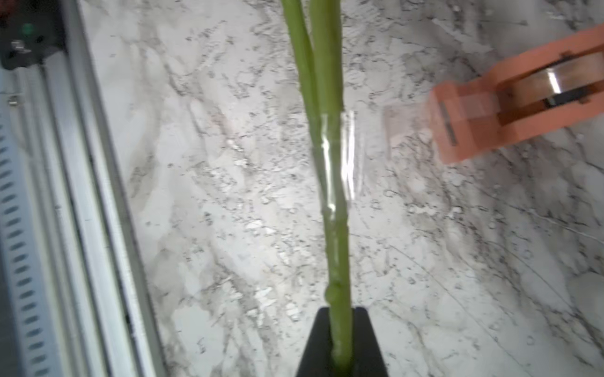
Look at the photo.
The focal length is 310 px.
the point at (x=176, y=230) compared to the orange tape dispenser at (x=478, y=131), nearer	the orange tape dispenser at (x=478, y=131)
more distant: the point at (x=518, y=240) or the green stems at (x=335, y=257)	the point at (x=518, y=240)
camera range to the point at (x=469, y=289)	21.9cm
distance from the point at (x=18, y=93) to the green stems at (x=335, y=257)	39.2cm
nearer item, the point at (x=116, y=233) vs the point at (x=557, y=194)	the point at (x=557, y=194)
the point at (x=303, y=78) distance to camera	8.8cm
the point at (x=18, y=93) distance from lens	33.9cm
